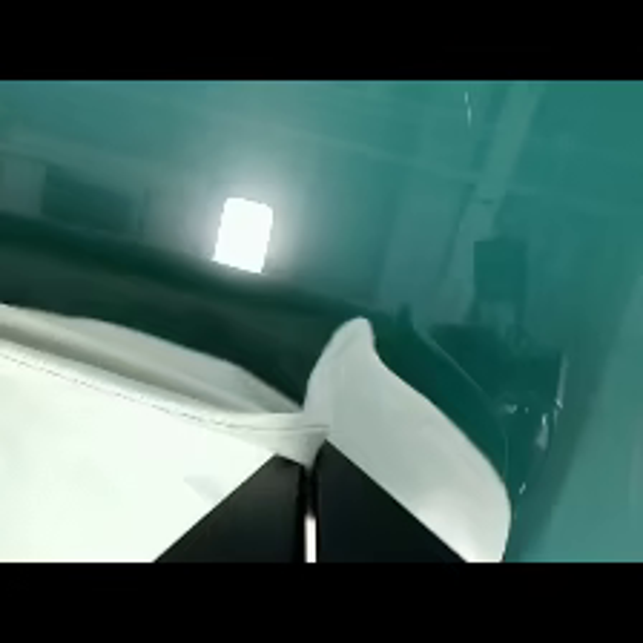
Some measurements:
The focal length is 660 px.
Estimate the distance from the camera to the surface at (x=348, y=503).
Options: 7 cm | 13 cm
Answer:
13 cm
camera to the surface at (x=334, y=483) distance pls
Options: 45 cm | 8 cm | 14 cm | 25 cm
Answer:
14 cm
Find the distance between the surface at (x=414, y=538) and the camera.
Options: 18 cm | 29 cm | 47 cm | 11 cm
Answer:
11 cm
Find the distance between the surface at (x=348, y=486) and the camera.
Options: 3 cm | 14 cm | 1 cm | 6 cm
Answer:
14 cm
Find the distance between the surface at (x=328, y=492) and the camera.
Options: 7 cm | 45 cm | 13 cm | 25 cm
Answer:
13 cm
